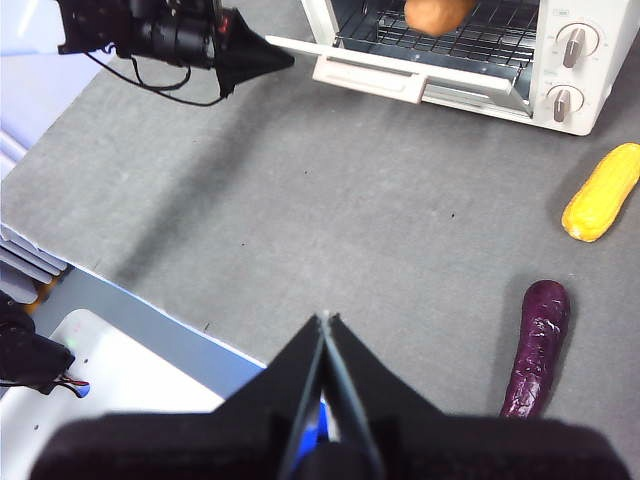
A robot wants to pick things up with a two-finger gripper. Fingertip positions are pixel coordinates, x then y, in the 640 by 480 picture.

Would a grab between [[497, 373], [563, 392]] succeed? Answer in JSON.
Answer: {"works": true}

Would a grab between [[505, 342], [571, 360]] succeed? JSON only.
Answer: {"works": true}

